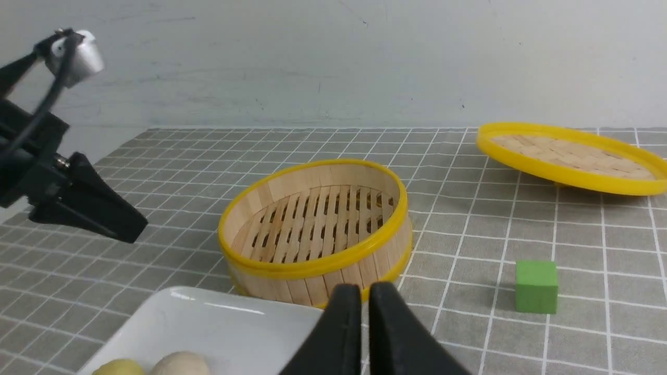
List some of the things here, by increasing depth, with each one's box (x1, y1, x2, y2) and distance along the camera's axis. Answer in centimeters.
green block: [515, 261, 559, 314], 42.1 cm
white tray: [79, 287, 322, 375], 47.6 cm
round wooden basket: [218, 159, 412, 308], 57.5 cm
yellow-rimmed wooden tray: [477, 122, 667, 196], 59.8 cm

